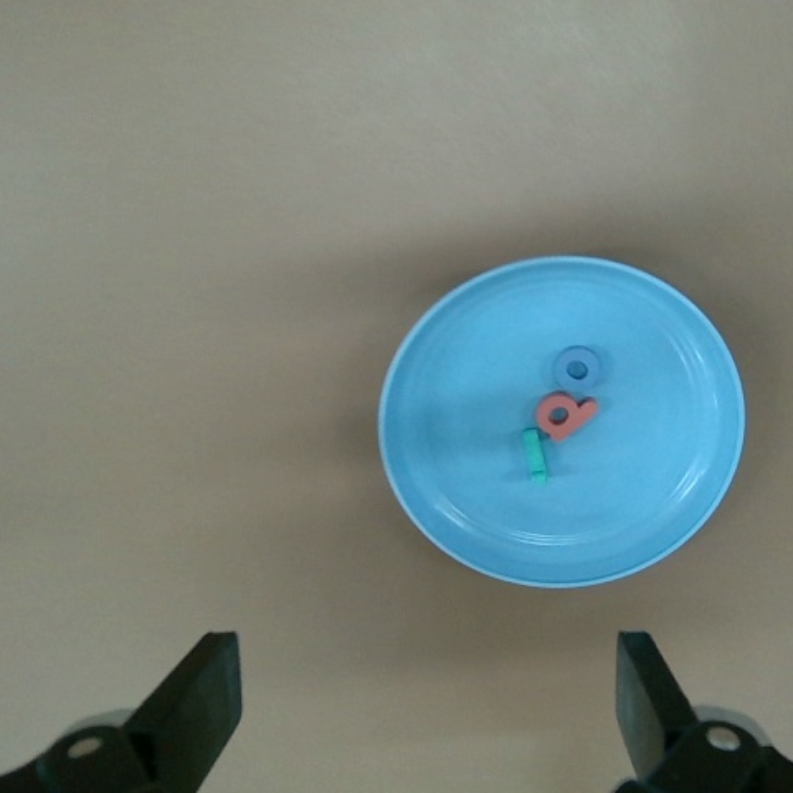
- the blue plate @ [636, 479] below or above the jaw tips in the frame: above
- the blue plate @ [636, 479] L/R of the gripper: right
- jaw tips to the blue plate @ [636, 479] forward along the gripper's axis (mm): 209
